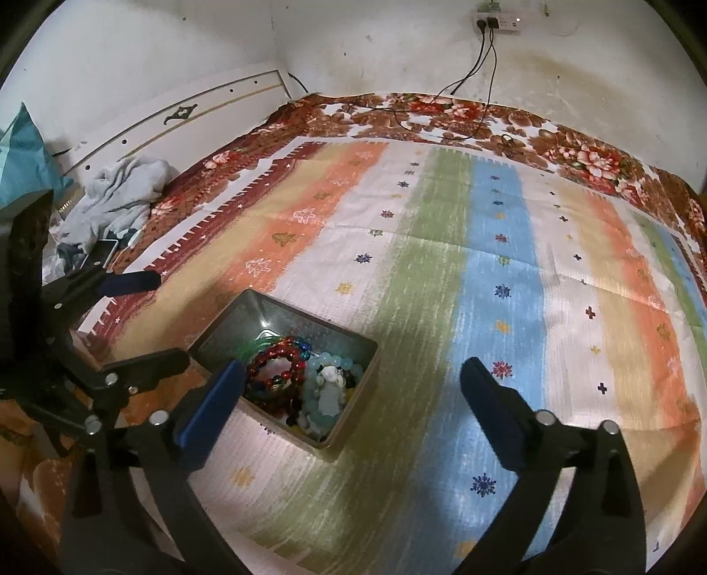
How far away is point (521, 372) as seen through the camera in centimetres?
23.0

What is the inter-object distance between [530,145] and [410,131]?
1.316 feet

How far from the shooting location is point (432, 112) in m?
0.82

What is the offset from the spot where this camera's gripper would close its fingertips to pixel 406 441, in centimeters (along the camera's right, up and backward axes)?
(4.4, -9.5, -7.2)

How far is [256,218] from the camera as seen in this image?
462mm

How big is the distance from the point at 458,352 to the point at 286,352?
0.17 metres

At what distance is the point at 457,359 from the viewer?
0.25 meters

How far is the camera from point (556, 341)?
0.812 feet

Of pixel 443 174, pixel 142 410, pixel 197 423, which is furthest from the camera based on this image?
pixel 443 174

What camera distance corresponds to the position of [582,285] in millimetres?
294

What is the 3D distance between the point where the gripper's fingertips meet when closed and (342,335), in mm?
89

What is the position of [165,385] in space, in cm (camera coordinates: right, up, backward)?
(-21.3, -11.2, -23.9)

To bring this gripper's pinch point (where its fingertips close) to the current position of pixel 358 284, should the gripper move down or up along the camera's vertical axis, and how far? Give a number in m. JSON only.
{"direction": "up", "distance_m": 0.039}

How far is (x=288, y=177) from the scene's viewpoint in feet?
1.87

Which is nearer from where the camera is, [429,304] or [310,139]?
[429,304]

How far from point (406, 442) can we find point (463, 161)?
0.61 meters

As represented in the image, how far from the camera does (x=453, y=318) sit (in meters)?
0.29

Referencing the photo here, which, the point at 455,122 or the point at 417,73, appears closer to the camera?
the point at 455,122

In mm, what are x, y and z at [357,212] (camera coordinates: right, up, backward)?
(6, 122, -443)

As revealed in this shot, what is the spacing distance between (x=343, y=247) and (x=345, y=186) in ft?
0.62

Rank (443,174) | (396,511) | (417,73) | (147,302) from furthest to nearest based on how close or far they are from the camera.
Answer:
(417,73) > (443,174) > (147,302) > (396,511)

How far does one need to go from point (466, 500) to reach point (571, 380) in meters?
0.17

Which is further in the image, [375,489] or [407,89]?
[407,89]

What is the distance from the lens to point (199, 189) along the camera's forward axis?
580 millimetres

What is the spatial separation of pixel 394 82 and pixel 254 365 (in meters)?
1.16

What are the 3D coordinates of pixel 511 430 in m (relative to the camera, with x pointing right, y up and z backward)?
(0.049, -0.044, -0.065)

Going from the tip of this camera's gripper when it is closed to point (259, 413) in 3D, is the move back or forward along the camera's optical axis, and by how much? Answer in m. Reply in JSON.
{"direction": "forward", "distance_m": 0.040}
